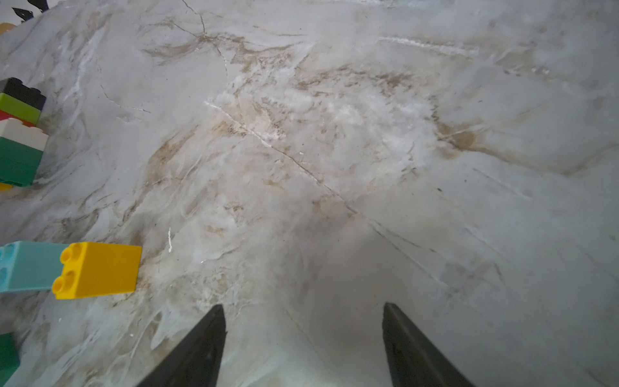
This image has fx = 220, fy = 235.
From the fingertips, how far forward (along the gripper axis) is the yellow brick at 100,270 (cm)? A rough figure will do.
4 cm

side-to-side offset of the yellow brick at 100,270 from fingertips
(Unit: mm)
134 mm left

